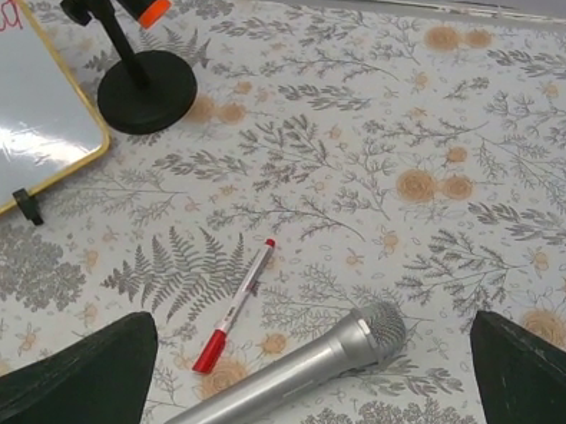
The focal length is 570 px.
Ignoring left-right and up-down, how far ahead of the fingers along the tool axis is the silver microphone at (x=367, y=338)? 156 millimeters
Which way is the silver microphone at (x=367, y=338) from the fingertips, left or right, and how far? right by 40 millimeters
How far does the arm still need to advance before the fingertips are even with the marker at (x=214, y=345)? 176 millimeters
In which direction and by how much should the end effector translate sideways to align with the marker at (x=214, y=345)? left by 92 millimeters
